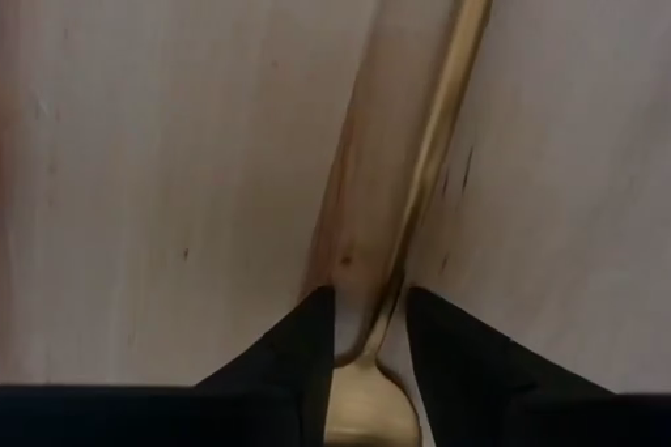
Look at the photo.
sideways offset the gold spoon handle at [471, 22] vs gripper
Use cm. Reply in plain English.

Estimate: 1.6 centimetres to the right.

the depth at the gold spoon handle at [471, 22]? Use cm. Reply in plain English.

Close to 8.4 centimetres.

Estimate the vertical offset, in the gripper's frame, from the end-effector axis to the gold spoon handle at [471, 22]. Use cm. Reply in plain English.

Roughly 6.7 centimetres up.

